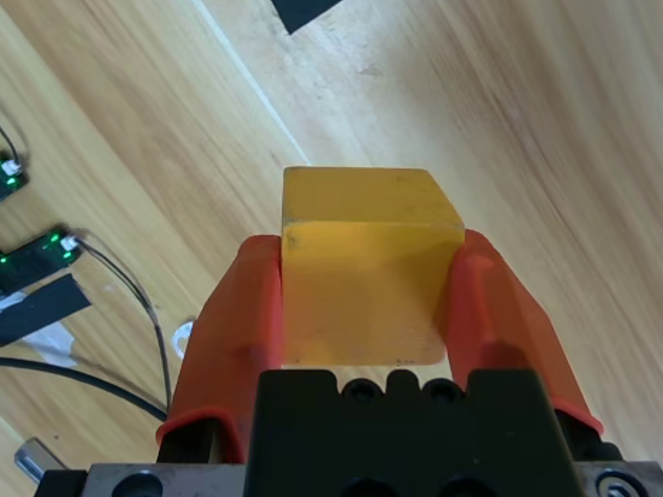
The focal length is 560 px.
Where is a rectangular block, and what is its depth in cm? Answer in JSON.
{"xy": [373, 234], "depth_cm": 12.5}
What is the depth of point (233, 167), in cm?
29.8
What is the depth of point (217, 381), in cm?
9.3
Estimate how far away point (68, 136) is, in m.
0.305
